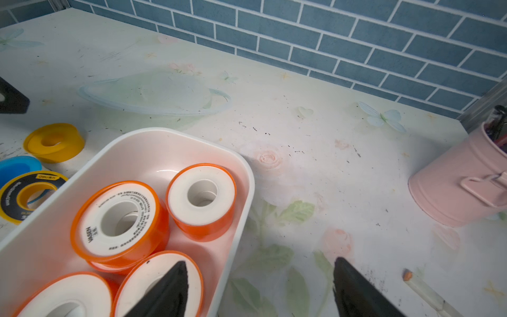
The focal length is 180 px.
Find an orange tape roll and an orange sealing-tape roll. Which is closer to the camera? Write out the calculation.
Orange tape roll: at (201, 189), depth ≈ 21.3 cm
Orange sealing-tape roll: at (80, 292), depth ≈ 15.2 cm
Compare the depths: 15.2 < 21.3
Answer: orange sealing-tape roll
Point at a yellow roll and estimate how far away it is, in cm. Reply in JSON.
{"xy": [55, 142], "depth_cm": 25.2}
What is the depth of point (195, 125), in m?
0.32
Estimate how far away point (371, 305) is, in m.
0.06
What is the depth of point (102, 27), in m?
0.49
